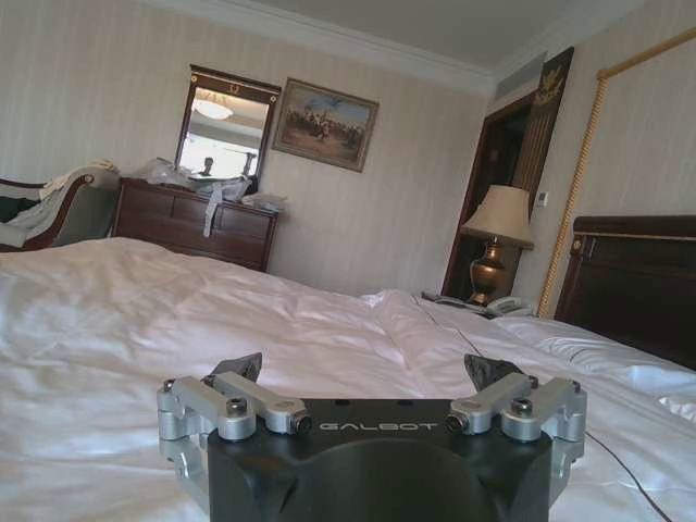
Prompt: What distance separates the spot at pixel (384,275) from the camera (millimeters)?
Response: 3891 millimeters.

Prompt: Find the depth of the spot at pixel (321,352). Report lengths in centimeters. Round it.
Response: 87 centimeters.

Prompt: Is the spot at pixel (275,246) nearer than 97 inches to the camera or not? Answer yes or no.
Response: No.

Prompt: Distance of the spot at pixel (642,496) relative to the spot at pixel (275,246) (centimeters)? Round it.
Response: 344 centimeters.

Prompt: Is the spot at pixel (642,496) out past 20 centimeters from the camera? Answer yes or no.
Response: Yes.

